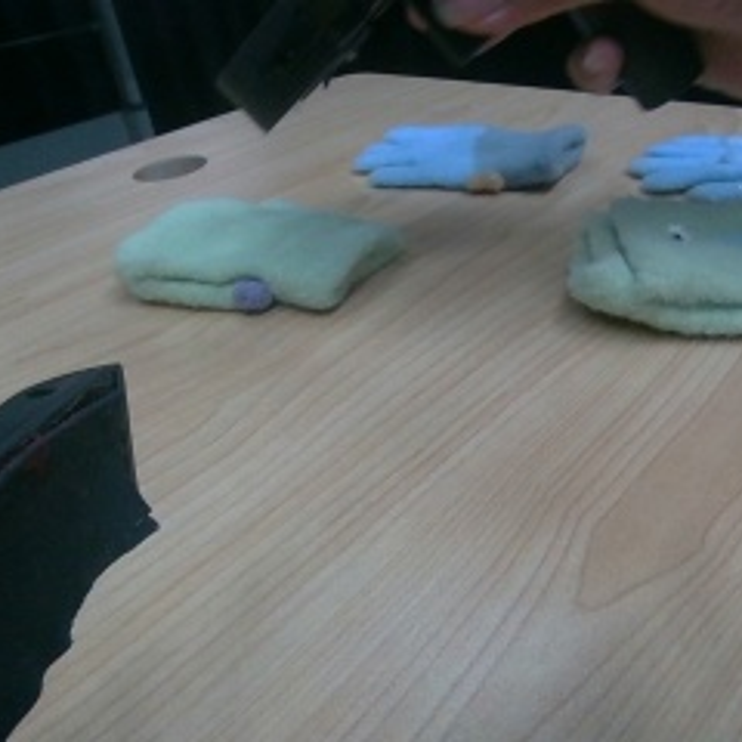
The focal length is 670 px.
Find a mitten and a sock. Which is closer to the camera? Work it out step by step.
Mitten: pixel (474, 159), depth ≈ 36.3 cm
Sock: pixel (697, 270), depth ≈ 21.8 cm
Depths: 21.8 < 36.3
Answer: sock
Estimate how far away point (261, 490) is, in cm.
18.8
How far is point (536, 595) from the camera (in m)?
0.15
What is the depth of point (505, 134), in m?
0.38
